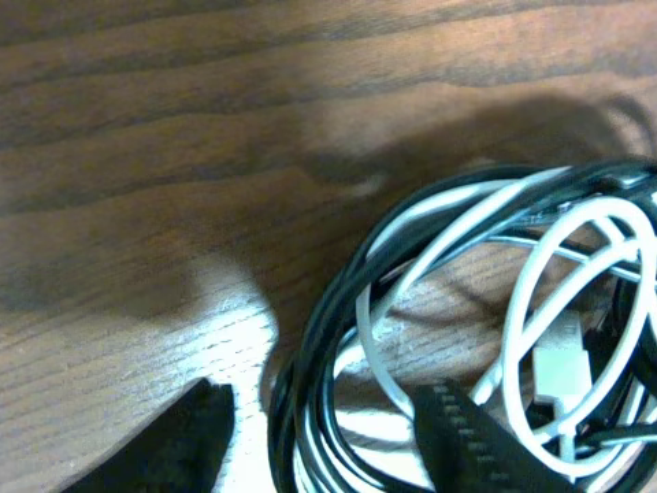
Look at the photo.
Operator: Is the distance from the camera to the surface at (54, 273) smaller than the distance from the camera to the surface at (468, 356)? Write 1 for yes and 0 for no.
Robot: 1
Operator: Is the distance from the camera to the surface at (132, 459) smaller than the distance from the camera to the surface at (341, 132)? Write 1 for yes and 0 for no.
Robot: 1
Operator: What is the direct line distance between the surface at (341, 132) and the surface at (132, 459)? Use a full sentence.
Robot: The distance from the surface at (341, 132) to the surface at (132, 459) is 3.3 inches.
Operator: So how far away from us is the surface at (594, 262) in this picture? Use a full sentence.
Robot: The depth of the surface at (594, 262) is 4.1 inches.
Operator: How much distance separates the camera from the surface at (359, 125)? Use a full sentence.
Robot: From the lens, the surface at (359, 125) is about 4.4 inches away.
